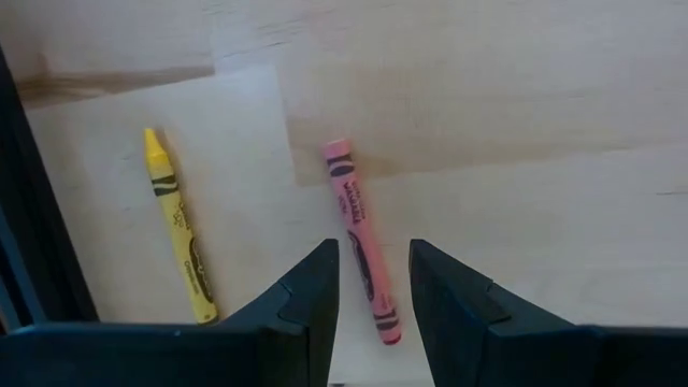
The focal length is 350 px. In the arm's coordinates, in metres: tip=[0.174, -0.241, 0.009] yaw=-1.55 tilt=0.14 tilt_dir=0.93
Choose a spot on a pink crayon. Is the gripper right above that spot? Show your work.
Pink crayon: pixel (360, 253)
Where the gripper would land: (380, 231)
Offset right in the image ~ -0.007 m
Offset up in the image ~ -0.007 m
Image right, in the arm's axes = (cos(yaw), sin(yaw)) = (cos(-1.55), sin(-1.55)) = (0.021, -1.000)
Image up, in the arm's axes = (-sin(yaw), cos(yaw)) = (1.000, 0.021)
Move = offset right * image right + offset up * image up = -0.007 * (0.021, -1.000) + (-0.007) * (1.000, 0.021) = (-0.007, 0.007) m
Goal = tip + move = (0.174, -0.241) + (-0.007, 0.007) = (0.167, -0.234) m
Distance to move = sqrt((-0.007)**2 + 0.007**2) = 0.010 m
Lined up (within 0.02 m)? 0.010 < 0.02, so yes
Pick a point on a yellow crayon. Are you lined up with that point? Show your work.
Yellow crayon: pixel (176, 225)
Where the gripper would land: (380, 231)
Offset right in the image ~ -0.083 m
Offset up in the image ~ -0.001 m
Image right, in the arm's axes = (cos(yaw), sin(yaw)) = (cos(-1.55), sin(-1.55)) = (0.021, -1.000)
Image up, in the arm's axes = (-sin(yaw), cos(yaw)) = (1.000, 0.021)
Move = offset right * image right + offset up * image up = -0.083 * (0.021, -1.000) + (-0.001) * (1.000, 0.021) = (-0.003, 0.083) m
Goal = tip + move = (0.174, -0.241) + (-0.003, 0.083) = (0.171, -0.158) m
Distance to move = sqrt((-0.003)**2 + 0.083**2) = 0.083 m
Lined up (within 0.02 m)? 0.083 >= 0.02, so no
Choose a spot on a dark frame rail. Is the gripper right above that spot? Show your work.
Dark frame rail: pixel (26, 204)
Where the gripper would land: (380, 231)
Offset right in the image ~ -0.147 m
Offset up in the image ~ 0.007 m
Image right, in the arm's axes = (cos(yaw), sin(yaw)) = (cos(-1.55), sin(-1.55)) = (0.021, -1.000)
Image up, in the arm's axes = (-sin(yaw), cos(yaw)) = (1.000, 0.021)
Move = offset right * image right + offset up * image up = -0.147 * (0.021, -1.000) + 0.007 * (1.000, 0.021) = (0.004, 0.147) m
Goal = tip + move = (0.174, -0.241) + (0.004, 0.147) = (0.178, -0.094) m
Distance to move = sqrt(0.004**2 + 0.147**2) = 0.147 m
Lined up (within 0.02 m)? 0.147 >= 0.02, so no
